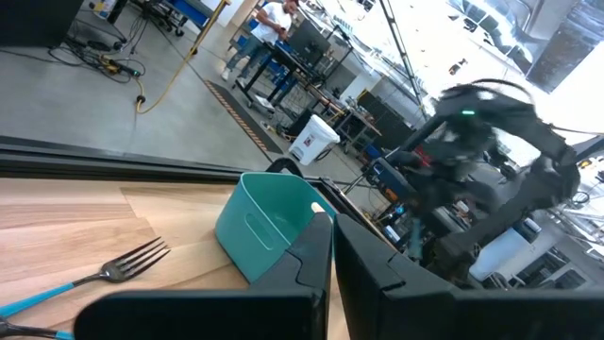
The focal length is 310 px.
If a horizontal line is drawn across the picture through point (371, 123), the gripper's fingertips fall below it.
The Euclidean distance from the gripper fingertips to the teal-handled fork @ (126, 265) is 23cm.
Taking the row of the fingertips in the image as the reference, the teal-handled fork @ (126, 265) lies below it.
